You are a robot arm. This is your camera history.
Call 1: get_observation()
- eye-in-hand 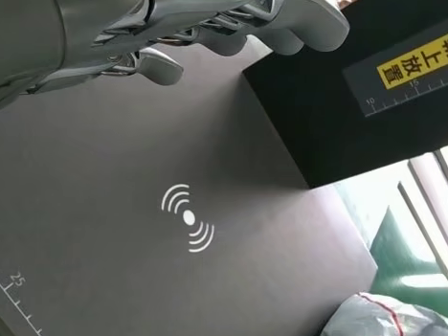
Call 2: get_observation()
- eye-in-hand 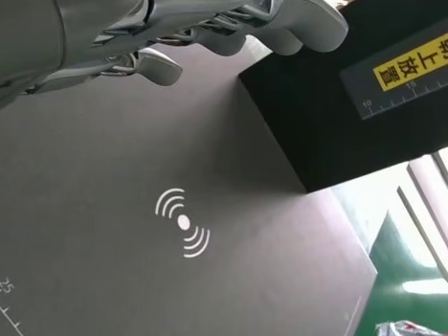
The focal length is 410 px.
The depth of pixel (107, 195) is 0.254 m.
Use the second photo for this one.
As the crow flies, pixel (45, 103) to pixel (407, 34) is 0.252 m.
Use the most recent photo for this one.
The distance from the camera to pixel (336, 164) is 0.379 m.
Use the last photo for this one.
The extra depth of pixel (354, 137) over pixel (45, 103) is 0.114 m.
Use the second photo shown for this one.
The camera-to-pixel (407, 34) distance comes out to 0.303 m.
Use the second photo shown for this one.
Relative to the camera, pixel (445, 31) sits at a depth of 0.289 m.
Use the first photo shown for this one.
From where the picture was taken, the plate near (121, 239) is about 0.250 m away.
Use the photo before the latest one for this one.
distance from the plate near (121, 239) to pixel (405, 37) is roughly 0.247 m
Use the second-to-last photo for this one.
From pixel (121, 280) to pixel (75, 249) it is 0.035 m.
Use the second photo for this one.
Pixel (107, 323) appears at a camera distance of 0.222 m.
